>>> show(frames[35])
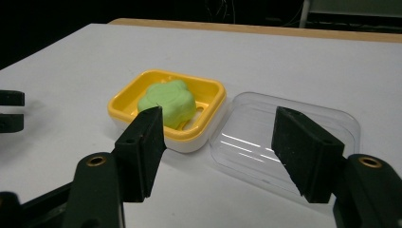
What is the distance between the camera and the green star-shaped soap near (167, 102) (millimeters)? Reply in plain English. 217 millimeters or so.
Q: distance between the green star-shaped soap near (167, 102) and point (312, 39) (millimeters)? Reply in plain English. Estimated: 286 millimeters.
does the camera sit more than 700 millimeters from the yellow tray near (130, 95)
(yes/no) no
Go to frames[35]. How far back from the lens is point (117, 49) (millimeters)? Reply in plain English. 445 millimeters from the camera.
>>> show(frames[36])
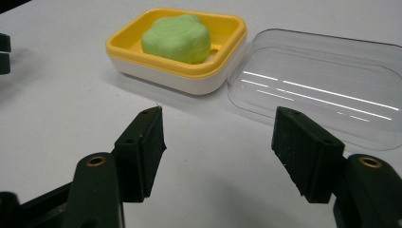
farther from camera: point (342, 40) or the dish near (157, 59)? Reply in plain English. Point (342, 40) is further.
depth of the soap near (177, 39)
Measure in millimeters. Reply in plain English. Looks like 177 millimeters.
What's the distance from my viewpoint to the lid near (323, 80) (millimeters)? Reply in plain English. Roughly 182 millimeters.
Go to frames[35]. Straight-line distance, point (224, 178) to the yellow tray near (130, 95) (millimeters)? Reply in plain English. The distance is about 162 millimeters.
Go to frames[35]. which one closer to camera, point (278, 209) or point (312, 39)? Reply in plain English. Should be point (278, 209).
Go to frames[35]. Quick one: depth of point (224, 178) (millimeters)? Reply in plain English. Point (224, 178) sits about 197 millimeters away.
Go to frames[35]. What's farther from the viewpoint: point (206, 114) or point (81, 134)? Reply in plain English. That's point (81, 134).
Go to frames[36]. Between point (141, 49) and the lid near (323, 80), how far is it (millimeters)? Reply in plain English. My estimate is 191 millimeters.
